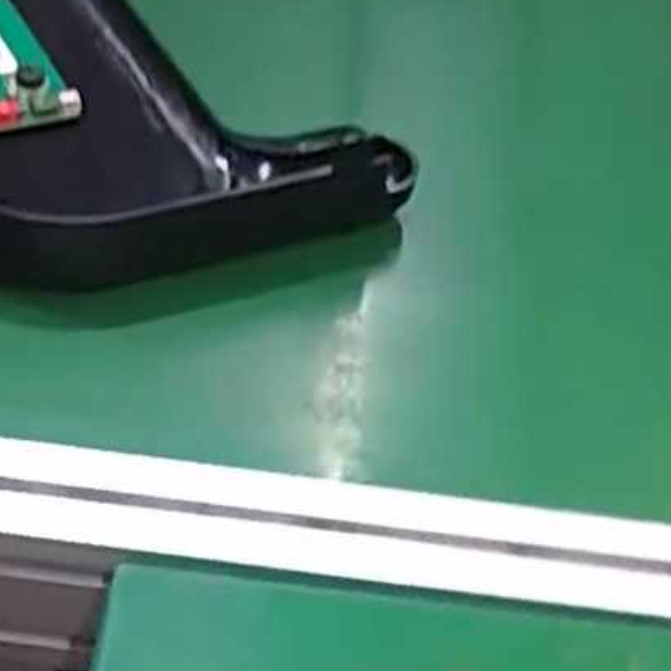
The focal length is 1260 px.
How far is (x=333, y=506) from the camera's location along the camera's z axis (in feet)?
1.44

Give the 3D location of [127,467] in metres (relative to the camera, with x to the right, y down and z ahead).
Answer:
(-0.073, 0.046, 0.437)

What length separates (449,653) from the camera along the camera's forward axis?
398 mm

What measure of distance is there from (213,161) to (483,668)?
0.859ft

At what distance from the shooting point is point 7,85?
586mm

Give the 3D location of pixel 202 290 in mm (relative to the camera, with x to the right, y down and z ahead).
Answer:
(-59, -20, 553)

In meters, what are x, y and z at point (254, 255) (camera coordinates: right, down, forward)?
(-0.035, -0.033, 0.533)

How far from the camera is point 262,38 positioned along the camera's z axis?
1061 millimetres

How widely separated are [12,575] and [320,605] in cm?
10.9

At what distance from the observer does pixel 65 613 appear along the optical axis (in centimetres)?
43.6

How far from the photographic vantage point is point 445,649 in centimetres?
40.0

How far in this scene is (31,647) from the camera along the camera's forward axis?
1.486ft

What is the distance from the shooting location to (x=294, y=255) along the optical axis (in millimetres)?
534

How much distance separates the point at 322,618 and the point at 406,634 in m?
0.03

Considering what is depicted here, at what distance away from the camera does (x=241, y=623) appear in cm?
39.8
